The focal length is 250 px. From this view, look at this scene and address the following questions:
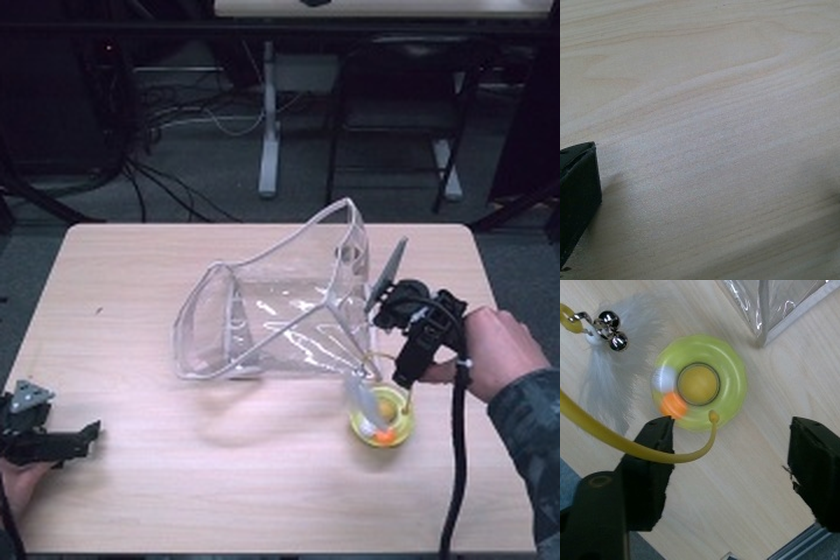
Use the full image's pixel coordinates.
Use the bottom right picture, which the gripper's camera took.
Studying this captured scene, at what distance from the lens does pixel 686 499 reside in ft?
0.988

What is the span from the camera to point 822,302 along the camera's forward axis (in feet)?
0.870

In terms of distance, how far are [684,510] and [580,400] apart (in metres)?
0.170

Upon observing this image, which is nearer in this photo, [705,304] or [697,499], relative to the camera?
[705,304]

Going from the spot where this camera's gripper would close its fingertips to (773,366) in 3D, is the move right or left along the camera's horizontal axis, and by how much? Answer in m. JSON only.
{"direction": "right", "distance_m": 0.067}

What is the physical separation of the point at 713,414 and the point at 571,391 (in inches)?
6.04

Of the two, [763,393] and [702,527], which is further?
[702,527]

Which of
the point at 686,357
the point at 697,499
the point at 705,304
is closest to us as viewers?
the point at 686,357

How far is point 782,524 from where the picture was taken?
0.317 metres

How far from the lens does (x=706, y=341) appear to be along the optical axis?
0.717ft

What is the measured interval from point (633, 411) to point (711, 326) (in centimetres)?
12.2

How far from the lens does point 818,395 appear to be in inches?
11.25

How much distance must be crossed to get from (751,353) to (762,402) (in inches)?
2.17

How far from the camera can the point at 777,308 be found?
0.259 m

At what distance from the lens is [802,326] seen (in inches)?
10.58

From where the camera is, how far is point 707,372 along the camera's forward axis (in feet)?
0.713

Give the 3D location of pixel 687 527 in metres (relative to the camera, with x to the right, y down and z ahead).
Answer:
(-0.015, 0.132, 0.309)

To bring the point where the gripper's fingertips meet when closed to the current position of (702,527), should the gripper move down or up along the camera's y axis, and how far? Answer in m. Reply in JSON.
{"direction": "down", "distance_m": 0.126}

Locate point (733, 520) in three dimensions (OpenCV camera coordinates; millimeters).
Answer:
(41, 125, 311)

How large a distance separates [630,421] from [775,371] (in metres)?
0.167

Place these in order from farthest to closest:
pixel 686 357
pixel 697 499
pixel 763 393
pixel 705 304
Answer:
pixel 697 499 > pixel 763 393 > pixel 705 304 > pixel 686 357

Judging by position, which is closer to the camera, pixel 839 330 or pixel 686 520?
pixel 839 330

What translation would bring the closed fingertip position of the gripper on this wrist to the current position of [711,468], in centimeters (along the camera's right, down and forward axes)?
(0.0, 5.0, 18.3)

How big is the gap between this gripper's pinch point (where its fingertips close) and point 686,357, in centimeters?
12.3

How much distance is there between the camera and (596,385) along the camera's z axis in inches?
10.53

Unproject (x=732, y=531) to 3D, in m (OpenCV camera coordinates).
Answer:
(0.040, 0.139, 0.314)

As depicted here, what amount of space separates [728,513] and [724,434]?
0.101m
